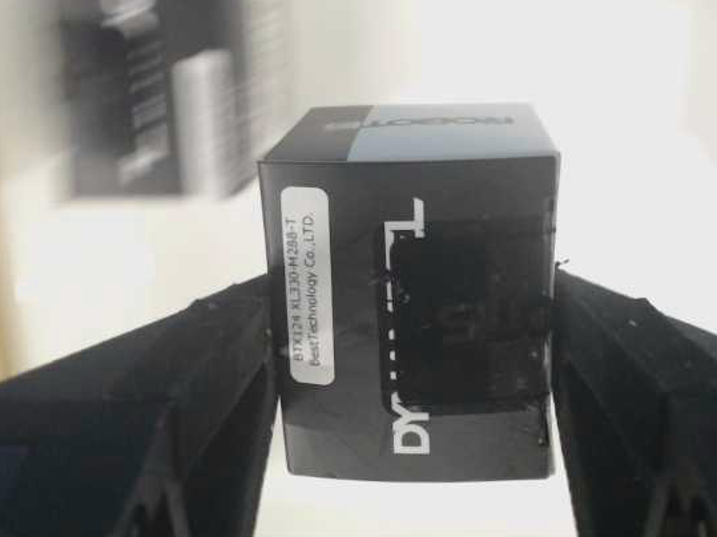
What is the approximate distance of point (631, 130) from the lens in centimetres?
25.0

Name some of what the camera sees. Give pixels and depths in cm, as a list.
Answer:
- box [414, 331]: 13.1 cm

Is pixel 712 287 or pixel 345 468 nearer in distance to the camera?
pixel 345 468

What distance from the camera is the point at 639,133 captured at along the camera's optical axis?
0.819 ft

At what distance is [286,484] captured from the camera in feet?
1.000

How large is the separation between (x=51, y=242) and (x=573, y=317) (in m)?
0.194

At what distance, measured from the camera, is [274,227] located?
5.06 inches

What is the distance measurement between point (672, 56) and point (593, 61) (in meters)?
0.022

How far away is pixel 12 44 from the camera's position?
0.250 meters

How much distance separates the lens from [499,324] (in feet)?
0.424

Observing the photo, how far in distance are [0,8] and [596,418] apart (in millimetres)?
205

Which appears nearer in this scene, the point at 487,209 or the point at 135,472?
the point at 135,472

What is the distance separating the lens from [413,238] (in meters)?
0.126

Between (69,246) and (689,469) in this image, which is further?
(69,246)

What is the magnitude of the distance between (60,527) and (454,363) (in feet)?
0.227

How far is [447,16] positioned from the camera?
0.803 feet

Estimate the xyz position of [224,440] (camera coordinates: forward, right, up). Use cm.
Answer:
(12.6, -1.9, -2.5)

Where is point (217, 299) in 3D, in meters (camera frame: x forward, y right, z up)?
(0.131, -0.021, -0.005)
